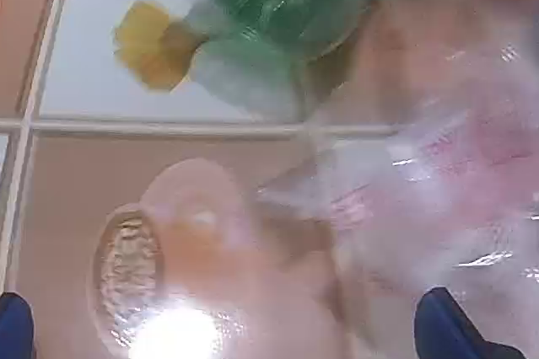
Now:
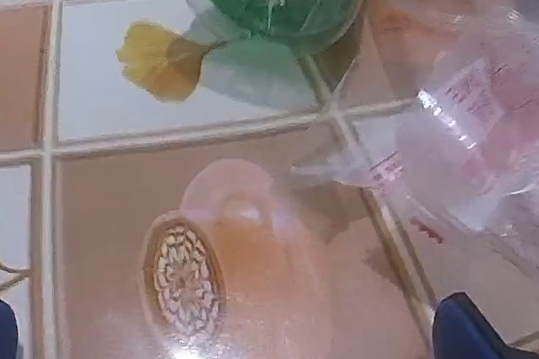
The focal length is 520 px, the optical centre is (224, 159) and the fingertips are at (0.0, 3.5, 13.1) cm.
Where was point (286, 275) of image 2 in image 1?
[227, 289]
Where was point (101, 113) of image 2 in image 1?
[86, 91]
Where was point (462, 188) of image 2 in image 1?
[421, 239]
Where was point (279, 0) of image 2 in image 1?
[277, 4]
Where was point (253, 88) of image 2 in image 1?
[238, 89]
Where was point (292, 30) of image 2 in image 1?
[286, 35]
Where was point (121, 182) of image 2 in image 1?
[90, 166]
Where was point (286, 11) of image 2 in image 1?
[282, 15]
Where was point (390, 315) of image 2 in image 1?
[319, 347]
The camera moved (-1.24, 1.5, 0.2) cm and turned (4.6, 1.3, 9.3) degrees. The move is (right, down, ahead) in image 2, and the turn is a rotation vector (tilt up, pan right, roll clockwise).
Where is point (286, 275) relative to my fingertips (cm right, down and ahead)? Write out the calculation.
Same point in image 1: (227, 289)
Lens distortion: small
Without the rotation = (227, 289) rotated by (-4.6, -1.3, -9.3) degrees = (240, 333)
Parallax in y = 333 - 275 = 58 px
Pixels from centre = 333 - 159 = 174 px
Depth = (focal length * move down - pixels from centre * move ahead) / parallax = (520 * 1.5 - 174 * 0.2) / 58 = (780 - 34.8) / 58 = 745.2 / 58 = 12.8 cm
Right of the camera = (x - centre x) * depth / focal length = (286 - 224) * 12.8 / 520 = 1.5 cm
Down from the camera = (y - centre y) * depth / focal length = (275 - 159) * 12.8 / 520 = 2.9 cm
From the fingertips = (right, down, depth) - fingertips = (1.5, 2.9, 12.8) - (0.0, 3.5, 13.1) = (1.5, -0.6, -0.3) cm
Is that point where the fingertips would close? yes
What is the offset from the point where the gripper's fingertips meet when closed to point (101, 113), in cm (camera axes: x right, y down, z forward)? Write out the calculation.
Same point in image 1: (86, 91)
Lens distortion: small
Without the rotation = (86, 91) rotated by (-4.6, -1.3, -9.3) degrees = (68, 157)
Parallax in y = 157 - 113 = 44 px
Pixels from centre = 157 - 159 = -2 px
Depth = (focal length * move down - pixels from centre * move ahead) / parallax = (520 * 1.5 - (-2) * 0.2) / 44 = (780 - (-0.4)) / 44 = 780.4 / 44 = 17.7 cm
Right of the camera = (x - centre x) * depth / focal length = (101 - 224) * 17.7 / 520 = -4.2 cm
Down from the camera = (y - centre y) * depth / focal length = (113 - 159) * 17.7 / 520 = -1.6 cm
From the fingertips = (right, down, depth) - fingertips = (-4.2, -1.6, 17.7) - (0.0, 3.5, 13.1) = (-4.2, -5.1, 4.6) cm
Is that point where the fingertips would close? no
